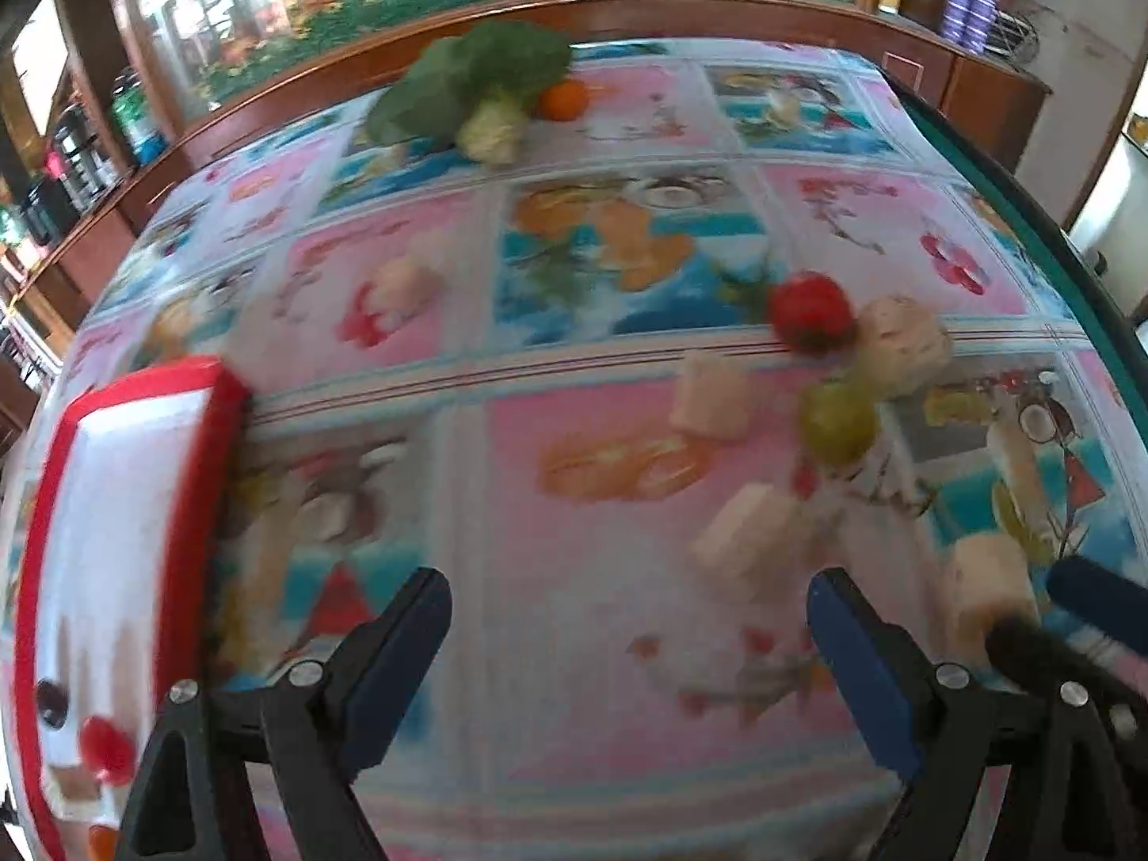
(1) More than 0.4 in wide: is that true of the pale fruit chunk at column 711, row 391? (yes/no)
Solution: Yes.
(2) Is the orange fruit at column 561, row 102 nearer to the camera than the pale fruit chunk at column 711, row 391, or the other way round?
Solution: pale fruit chunk
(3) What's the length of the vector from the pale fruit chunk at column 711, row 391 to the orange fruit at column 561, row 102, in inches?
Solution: 9.7
